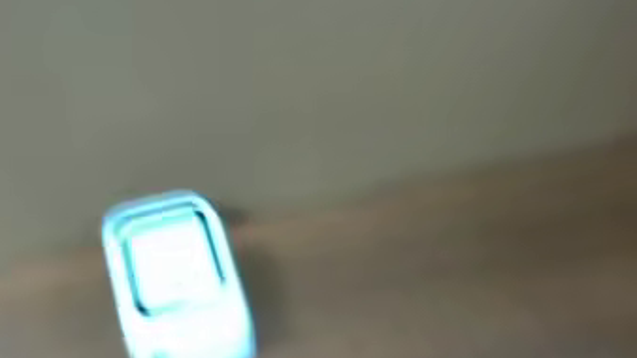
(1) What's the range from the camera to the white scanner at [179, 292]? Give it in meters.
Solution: Close to 0.448m.
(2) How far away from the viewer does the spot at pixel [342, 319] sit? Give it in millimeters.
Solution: Roughly 517mm.
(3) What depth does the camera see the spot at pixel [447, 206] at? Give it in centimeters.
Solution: 61.9cm or so.
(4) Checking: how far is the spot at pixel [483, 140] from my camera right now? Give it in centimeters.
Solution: It's about 64.1cm away.
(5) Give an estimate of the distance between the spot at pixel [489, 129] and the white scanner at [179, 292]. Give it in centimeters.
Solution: I get 35.5cm.
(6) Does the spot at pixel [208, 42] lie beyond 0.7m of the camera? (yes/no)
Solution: No.
